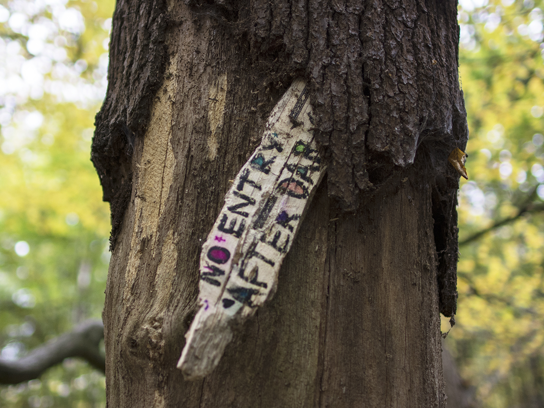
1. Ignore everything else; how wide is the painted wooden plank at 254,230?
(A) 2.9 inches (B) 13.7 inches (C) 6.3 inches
(A) 2.9 inches
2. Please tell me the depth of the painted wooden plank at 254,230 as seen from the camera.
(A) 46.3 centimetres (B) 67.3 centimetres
(A) 46.3 centimetres
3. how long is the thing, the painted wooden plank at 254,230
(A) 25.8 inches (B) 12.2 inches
(B) 12.2 inches
